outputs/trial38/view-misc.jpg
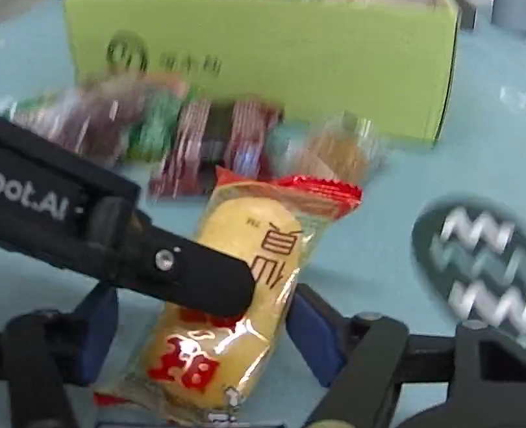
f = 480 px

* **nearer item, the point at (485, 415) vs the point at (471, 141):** the point at (485, 415)
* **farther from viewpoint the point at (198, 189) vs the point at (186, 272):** the point at (198, 189)
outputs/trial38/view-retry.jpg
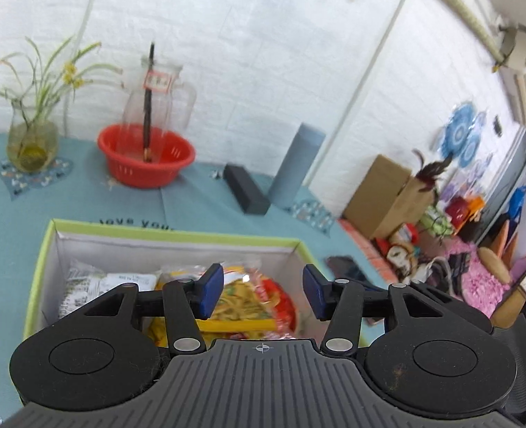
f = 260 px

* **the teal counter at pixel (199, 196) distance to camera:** 47.3 centimeters
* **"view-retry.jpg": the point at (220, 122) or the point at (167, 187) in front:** the point at (167, 187)
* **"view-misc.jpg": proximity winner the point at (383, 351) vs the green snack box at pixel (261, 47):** the point at (383, 351)
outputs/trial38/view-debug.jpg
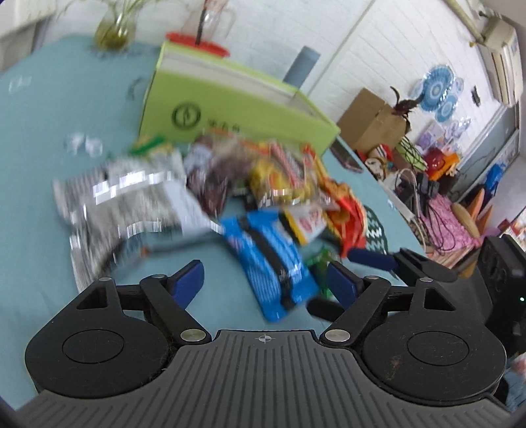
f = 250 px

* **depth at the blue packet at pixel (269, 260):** 20.6 centimeters
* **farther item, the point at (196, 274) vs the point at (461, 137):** the point at (461, 137)
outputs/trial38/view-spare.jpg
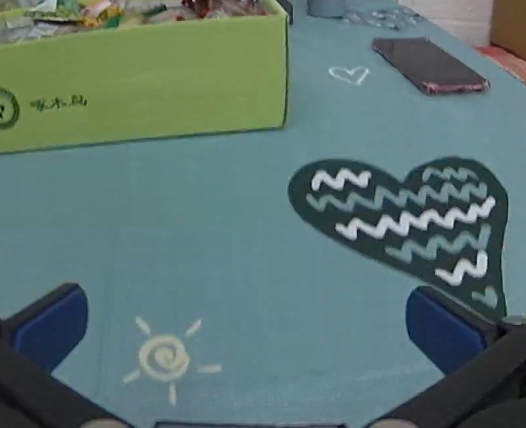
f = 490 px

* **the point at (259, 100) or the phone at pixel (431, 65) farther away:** the phone at pixel (431, 65)
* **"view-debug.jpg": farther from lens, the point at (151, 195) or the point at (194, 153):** the point at (194, 153)
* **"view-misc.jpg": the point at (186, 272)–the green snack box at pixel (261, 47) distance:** 22.7 centimeters
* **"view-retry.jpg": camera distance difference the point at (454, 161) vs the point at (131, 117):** 61.0 centimeters
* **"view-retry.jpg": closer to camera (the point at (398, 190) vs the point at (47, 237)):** the point at (47, 237)
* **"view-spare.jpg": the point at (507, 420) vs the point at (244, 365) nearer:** the point at (507, 420)
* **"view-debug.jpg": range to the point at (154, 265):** 17.2 centimeters
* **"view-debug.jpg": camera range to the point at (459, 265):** 208.2 centimeters
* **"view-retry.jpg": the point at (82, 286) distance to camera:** 16.1 centimeters
